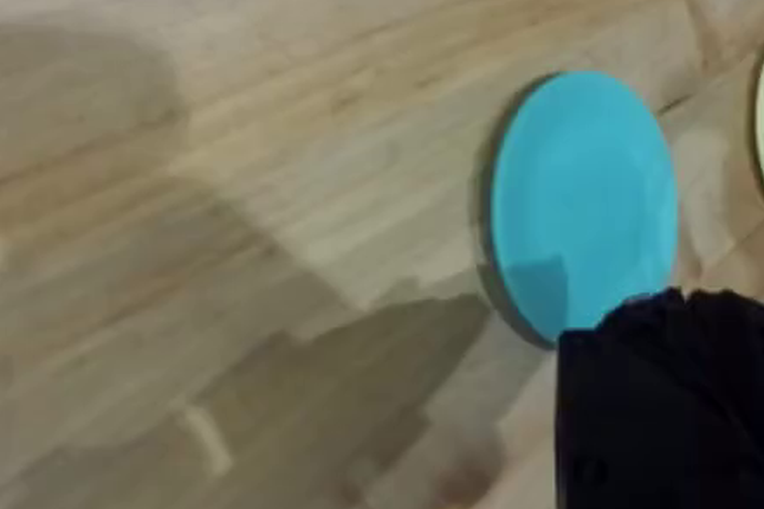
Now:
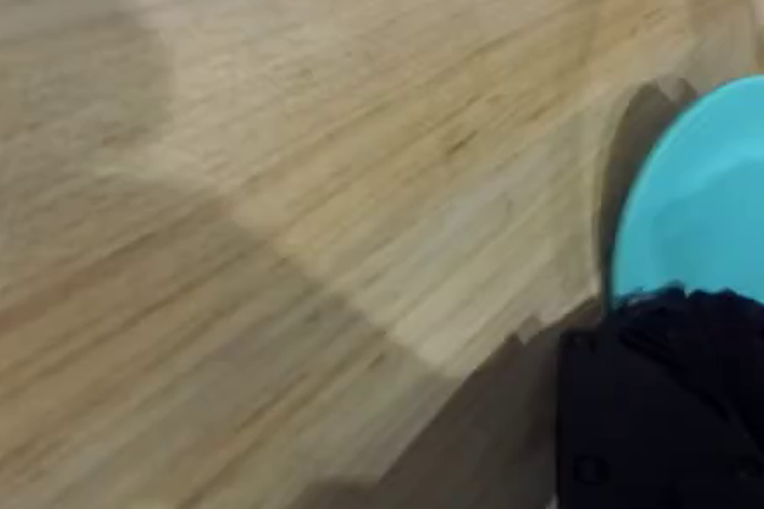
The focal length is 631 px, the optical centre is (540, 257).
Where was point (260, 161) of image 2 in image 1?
[174, 102]
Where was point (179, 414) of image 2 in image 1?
[112, 255]
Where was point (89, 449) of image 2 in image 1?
[51, 264]
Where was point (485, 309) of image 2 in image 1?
[370, 226]
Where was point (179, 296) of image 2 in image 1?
[113, 181]
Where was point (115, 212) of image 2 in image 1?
[72, 125]
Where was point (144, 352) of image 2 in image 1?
[89, 212]
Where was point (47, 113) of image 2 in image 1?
[31, 64]
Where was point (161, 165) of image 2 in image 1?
[104, 99]
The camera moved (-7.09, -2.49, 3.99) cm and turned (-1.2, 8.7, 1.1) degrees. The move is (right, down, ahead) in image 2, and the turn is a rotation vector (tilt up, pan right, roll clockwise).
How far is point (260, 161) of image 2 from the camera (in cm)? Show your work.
In image 1: (174, 102)
Lens distortion: small
With the camera's turn undone = (174, 102) rotated by (1.2, -8.7, -1.1) degrees = (26, 79)
Disparity in x = 26 - 260 = -234 px
Pixels from centre = 26 - 540 = -514 px
Depth = (focal length * move right - pixels from centre * move ahead) / disparity = (631 * (-7.09) - (-514) * 3.99) / (-234) = (-4473.79 - (-2050.86)) / (-234) = -2422.93 / (-234) = 10.4 cm
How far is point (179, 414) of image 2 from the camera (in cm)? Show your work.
In image 1: (112, 255)
Lens distortion: small
With the camera's turn undone = (112, 255) rotated by (1.2, -8.7, -1.1) degrees = (-45, 251)
Disparity in x = -45 - 179 = -224 px
Pixels from centre = -45 - 540 = -585 px
Depth = (focal length * move right - pixels from centre * move ahead) / disparity = (631 * (-7.09) - (-585) * 3.99) / (-224) = (-4473.79 - (-2334.15)) / (-224) = -2139.64 / (-224) = 9.6 cm
